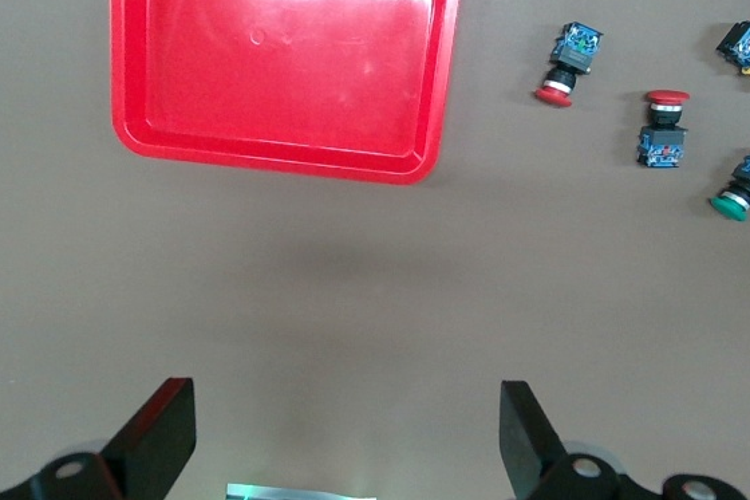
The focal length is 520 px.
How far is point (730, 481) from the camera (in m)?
0.670
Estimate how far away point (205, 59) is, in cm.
53.1
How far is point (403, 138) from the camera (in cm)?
55.4
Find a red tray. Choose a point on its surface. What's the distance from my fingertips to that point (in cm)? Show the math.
Where the fingertips would meet: at (349, 391), depth ≈ 16.4 cm
Red tray: at (284, 18), depth ≈ 52.1 cm
Ahead = object depth - fingertip depth = 52.1 - 16.4 = 35.7 cm
Right of the fingertips ≈ -8.8 cm
Down from the fingertips ≈ -24.0 cm
Total distance = √(ahead² + right² + down²) = √(35.7² + (-8.8)² + (-24.0)²) = 43.9 cm
